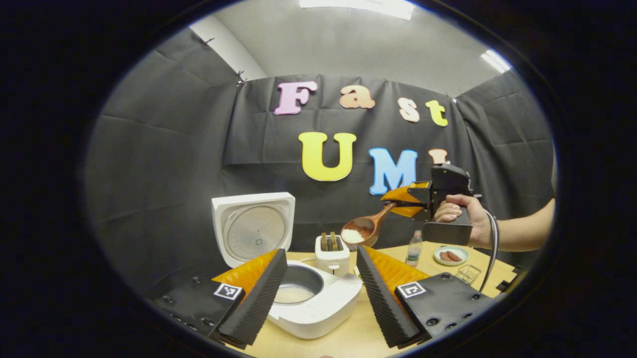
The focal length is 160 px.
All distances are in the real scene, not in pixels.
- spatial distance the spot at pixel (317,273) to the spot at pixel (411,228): 0.809 m.
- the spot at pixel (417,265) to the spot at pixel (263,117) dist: 1.356 m.
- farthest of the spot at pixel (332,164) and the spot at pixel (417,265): The spot at pixel (332,164).
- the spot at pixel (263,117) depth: 0.959 m.
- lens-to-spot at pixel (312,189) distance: 0.942 m.
